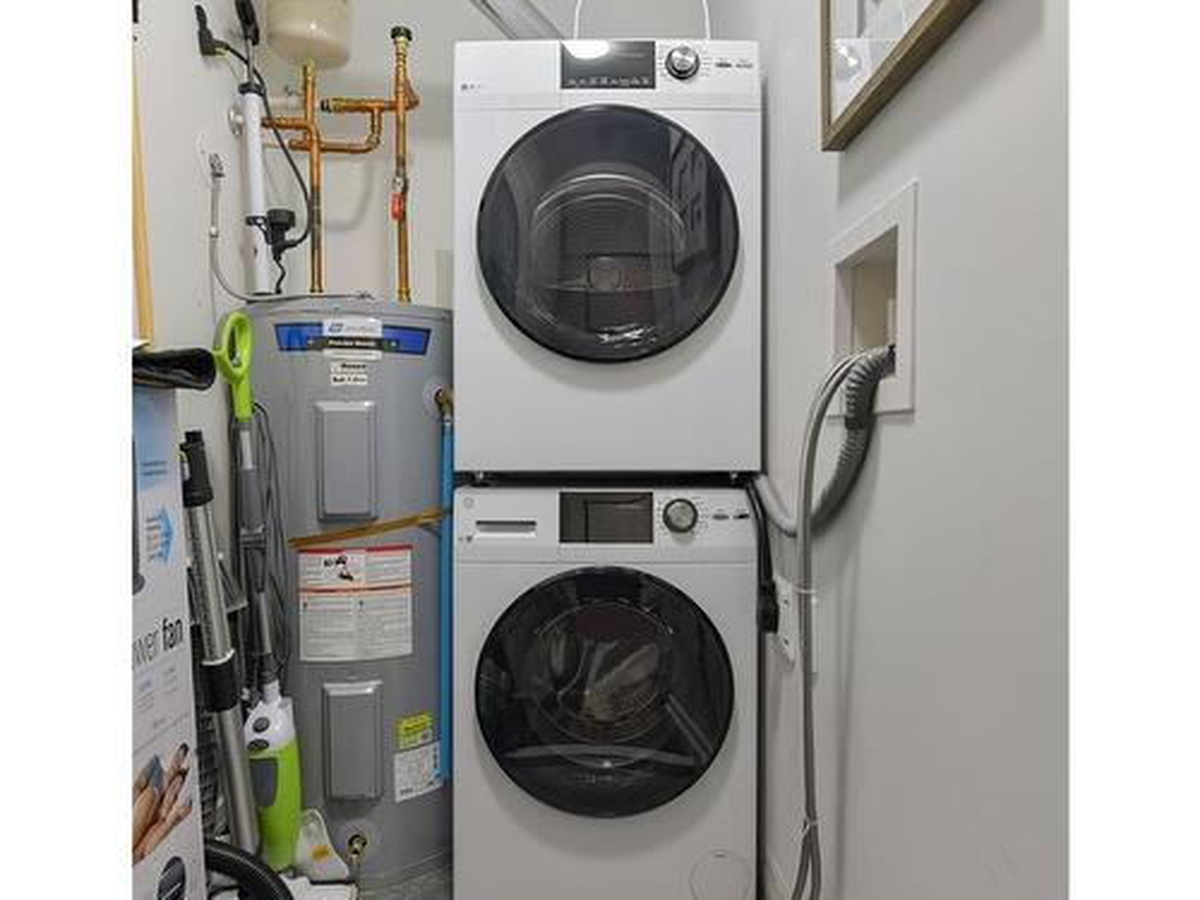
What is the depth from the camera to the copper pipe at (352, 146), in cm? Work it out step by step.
Edge pixels: (321, 110), (385, 110)
True size across the line of sight ≈ 17.3 cm
Size in the image = 385 - 321 = 64 px
Focal length ≈ 680 px
Distance from the camera = focal length · true size / size in the image = 680 · 17.3 / 64 = 183.8 cm
